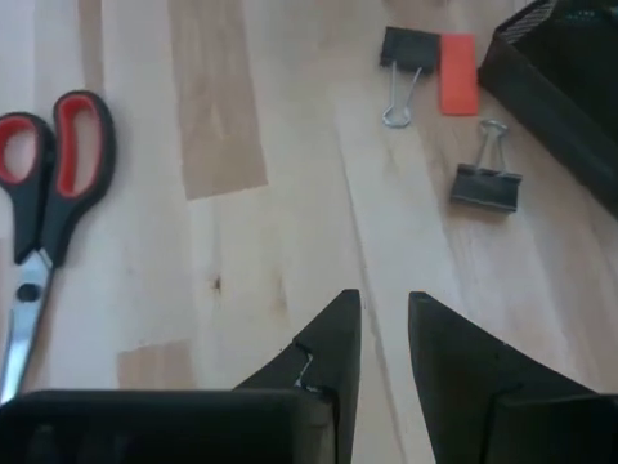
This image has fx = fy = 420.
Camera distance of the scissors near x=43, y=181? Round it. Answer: 24 cm
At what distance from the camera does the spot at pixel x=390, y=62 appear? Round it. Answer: 24 cm
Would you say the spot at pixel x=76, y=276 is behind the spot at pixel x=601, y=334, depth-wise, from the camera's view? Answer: yep
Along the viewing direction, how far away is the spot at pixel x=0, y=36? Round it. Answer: 28 cm
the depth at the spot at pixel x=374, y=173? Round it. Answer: 23 cm
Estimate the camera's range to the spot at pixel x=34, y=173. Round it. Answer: 24 cm
